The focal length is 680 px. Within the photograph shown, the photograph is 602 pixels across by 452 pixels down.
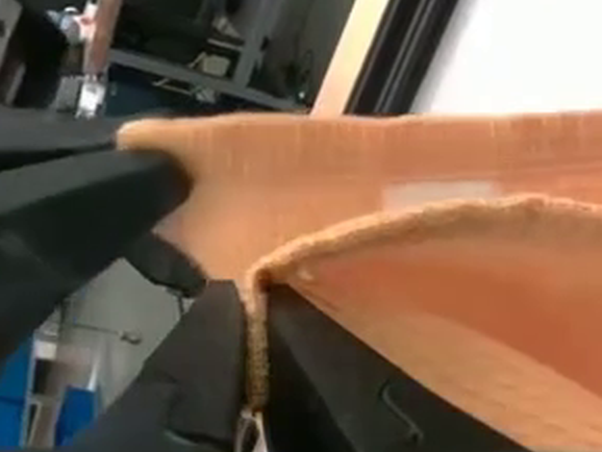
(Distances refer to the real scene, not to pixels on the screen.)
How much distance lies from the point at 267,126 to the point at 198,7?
143.09 inches

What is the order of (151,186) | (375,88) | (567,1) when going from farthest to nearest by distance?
(375,88), (567,1), (151,186)

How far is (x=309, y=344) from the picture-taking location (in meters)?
0.083

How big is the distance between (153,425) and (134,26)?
10.647ft

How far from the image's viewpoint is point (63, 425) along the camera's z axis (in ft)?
14.784

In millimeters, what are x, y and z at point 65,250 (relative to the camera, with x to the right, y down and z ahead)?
(-47, 5, 130)

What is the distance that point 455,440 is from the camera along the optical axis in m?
0.064

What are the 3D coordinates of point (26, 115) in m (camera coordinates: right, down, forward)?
(-0.057, -0.023, 0.133)

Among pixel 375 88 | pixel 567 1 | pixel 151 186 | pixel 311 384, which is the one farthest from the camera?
pixel 375 88

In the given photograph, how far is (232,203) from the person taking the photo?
128mm

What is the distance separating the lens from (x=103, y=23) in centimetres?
258.9

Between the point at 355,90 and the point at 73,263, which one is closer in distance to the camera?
the point at 73,263

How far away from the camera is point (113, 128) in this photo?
4.90 inches

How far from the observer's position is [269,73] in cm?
322.0

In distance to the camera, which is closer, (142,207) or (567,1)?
(142,207)

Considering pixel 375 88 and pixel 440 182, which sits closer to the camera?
pixel 440 182

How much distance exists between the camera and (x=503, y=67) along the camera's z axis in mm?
445

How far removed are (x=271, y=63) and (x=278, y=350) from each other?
3336 mm

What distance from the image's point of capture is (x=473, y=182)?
0.436 ft

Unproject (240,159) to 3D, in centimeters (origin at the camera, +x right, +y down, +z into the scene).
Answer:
(-1.2, -1.3, 12.6)

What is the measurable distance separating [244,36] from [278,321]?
3.091m

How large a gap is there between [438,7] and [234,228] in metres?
0.435

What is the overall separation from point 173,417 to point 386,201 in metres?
0.077
